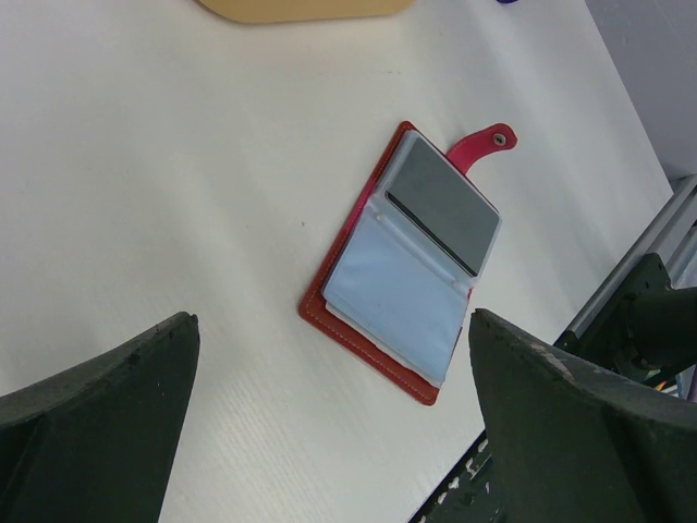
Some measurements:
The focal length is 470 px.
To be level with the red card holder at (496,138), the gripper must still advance 18.9 cm.
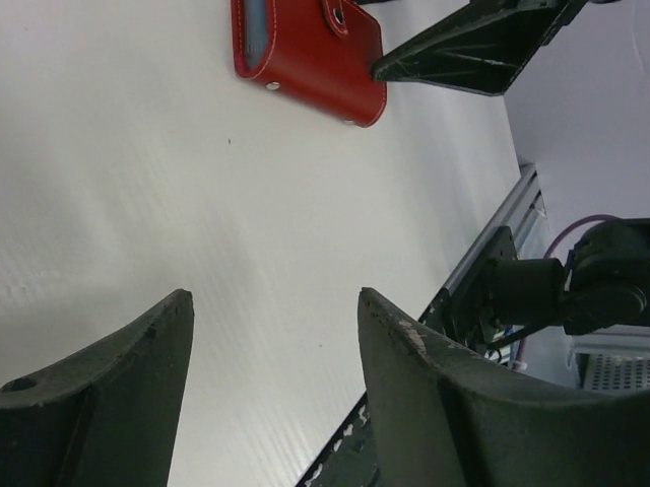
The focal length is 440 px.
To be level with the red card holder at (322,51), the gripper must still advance 14.8 cm.
